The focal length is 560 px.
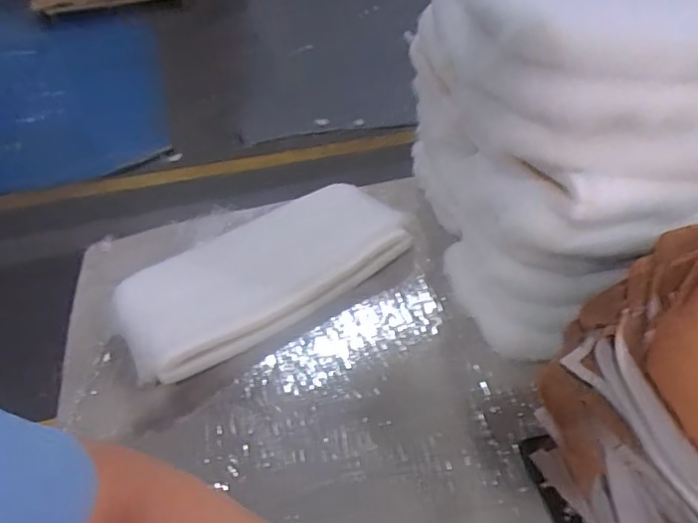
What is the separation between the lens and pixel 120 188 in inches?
95.59

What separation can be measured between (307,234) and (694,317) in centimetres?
57.8

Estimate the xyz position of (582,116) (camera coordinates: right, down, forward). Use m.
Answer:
(0.231, -0.143, 0.551)

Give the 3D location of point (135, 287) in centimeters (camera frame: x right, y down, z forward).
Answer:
(-32.8, 4.0, 85.5)

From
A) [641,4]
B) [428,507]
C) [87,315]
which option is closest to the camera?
[428,507]

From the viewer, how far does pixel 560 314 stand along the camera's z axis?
0.734 metres

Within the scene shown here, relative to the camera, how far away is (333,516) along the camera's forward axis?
670 millimetres

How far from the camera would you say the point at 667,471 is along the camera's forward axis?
478mm

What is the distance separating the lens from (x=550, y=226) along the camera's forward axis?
62.0cm

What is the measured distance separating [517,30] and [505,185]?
0.193 m

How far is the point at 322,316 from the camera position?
0.869m

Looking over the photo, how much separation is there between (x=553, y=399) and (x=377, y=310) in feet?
1.189

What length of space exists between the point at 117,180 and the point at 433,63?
205.6 cm

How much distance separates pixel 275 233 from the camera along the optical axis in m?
0.935

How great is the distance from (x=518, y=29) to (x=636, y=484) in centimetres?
43.7

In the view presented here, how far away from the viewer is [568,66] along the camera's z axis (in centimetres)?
52.0

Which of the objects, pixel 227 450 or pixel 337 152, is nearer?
pixel 227 450

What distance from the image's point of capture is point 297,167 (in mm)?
2537

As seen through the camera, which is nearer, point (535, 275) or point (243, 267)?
point (535, 275)

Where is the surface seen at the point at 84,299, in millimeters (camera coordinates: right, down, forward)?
(-435, 63, 915)

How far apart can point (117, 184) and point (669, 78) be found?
2340 mm

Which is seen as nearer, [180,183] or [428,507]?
[428,507]

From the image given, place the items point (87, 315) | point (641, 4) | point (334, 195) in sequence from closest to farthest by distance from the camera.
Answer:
point (641, 4)
point (87, 315)
point (334, 195)
